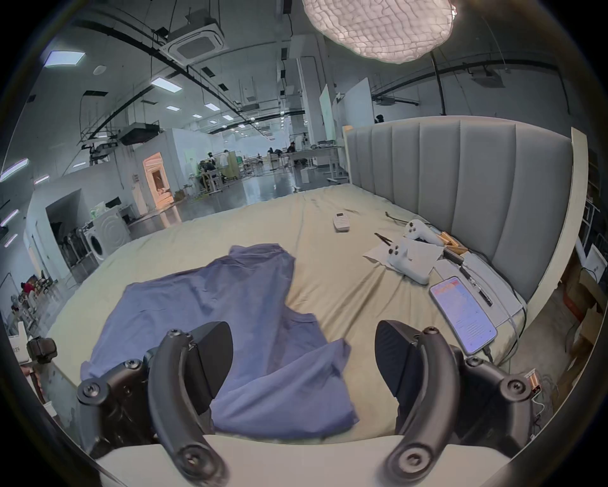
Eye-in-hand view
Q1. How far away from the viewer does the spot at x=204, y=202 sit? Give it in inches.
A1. 175.4 in.

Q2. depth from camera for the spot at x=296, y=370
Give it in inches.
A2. 7.9 in.

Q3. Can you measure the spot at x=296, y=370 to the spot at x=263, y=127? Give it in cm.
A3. 807.5 cm.

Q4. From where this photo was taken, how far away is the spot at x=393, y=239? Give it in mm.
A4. 479 mm.

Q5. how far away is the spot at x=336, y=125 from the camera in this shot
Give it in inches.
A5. 129.2 in.

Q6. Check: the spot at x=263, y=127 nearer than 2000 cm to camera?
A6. Yes.

